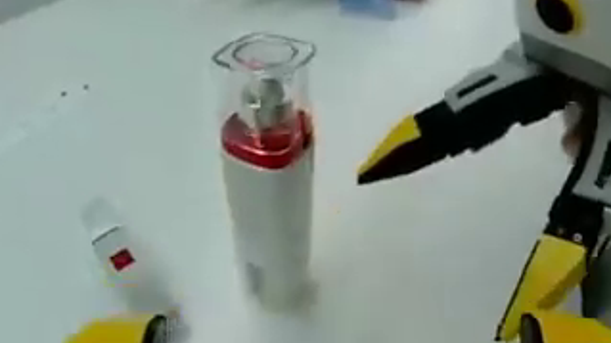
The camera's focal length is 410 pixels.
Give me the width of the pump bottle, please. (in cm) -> 4.3 cm
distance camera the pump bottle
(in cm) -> 18.0 cm
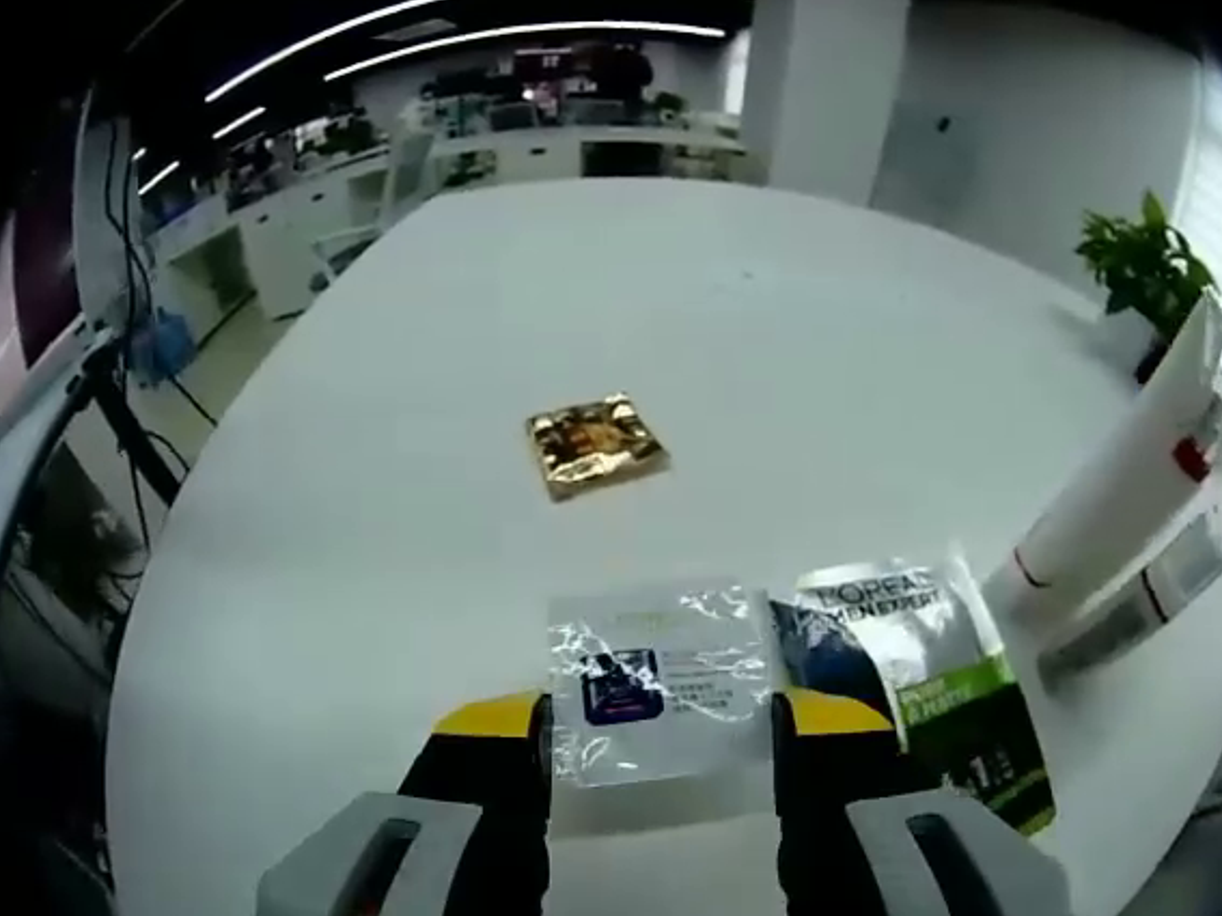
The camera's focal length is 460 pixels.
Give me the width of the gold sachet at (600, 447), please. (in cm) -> 6.3 cm
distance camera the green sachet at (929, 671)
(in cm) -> 15.9 cm
